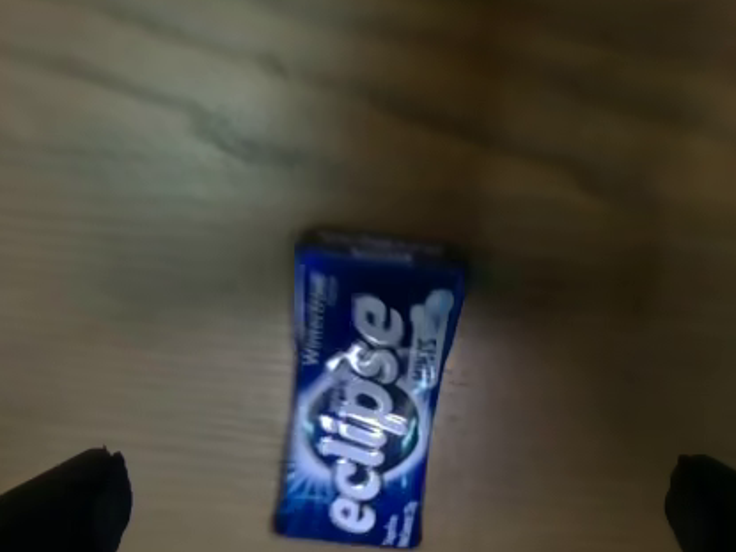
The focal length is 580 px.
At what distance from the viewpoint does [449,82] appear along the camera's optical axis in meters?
0.134

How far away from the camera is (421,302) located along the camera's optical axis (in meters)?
0.123

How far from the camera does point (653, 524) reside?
16.8 cm

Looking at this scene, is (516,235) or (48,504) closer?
(48,504)

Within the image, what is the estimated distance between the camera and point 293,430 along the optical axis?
0.135 m

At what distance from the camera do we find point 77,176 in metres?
0.143

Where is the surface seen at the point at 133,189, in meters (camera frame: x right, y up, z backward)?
(-0.056, 0.021, -0.143)

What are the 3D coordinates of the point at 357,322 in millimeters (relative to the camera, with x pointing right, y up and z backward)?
(-2, -10, -125)

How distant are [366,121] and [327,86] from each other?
0.012 meters

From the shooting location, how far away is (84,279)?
150 mm

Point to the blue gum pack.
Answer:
(369, 387)

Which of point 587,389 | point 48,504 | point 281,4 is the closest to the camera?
point 48,504

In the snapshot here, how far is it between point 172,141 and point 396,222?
56 mm

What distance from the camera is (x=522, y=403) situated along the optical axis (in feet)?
0.514

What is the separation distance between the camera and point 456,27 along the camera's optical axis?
0.427 ft

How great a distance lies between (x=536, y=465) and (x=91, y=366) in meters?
0.125

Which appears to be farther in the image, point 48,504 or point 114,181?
point 114,181

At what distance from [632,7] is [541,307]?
7.4 centimetres
